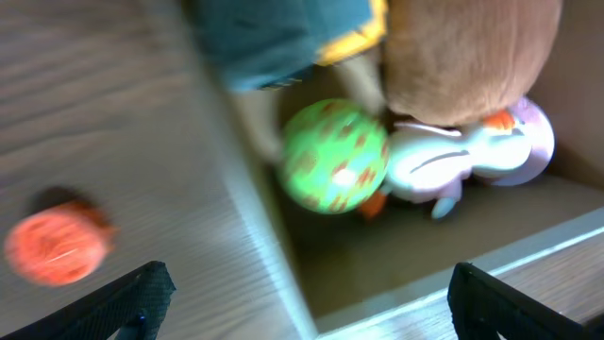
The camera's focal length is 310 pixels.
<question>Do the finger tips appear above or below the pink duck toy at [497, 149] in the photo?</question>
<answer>below</answer>
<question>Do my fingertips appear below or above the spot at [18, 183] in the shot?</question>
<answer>below</answer>
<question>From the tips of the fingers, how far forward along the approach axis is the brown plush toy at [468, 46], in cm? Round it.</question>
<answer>8</answer>
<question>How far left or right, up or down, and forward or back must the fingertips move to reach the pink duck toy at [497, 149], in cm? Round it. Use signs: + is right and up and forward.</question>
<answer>(+12, +0, +10)</answer>
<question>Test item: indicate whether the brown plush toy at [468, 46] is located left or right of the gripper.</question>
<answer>right</answer>
